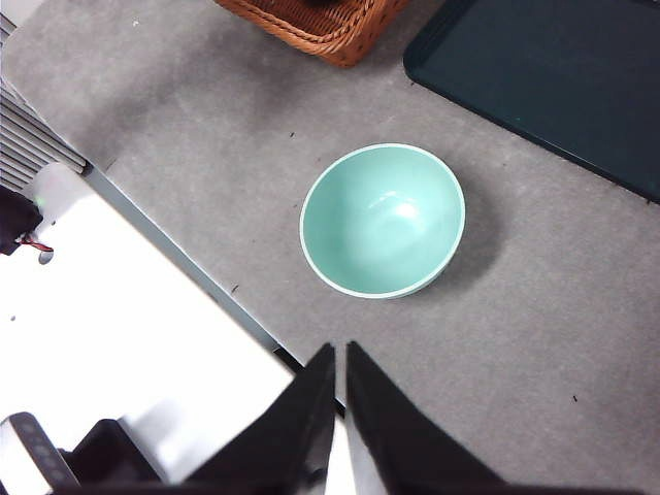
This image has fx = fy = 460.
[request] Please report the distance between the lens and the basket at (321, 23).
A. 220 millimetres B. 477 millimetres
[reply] B
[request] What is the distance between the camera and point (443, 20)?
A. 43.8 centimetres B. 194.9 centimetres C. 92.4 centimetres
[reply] A
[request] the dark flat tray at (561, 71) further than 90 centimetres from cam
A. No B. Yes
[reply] A
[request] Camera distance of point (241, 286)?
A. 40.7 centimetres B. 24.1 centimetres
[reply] A
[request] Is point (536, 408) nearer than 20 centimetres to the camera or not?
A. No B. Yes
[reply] A
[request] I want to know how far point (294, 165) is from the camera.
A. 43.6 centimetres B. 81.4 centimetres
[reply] A
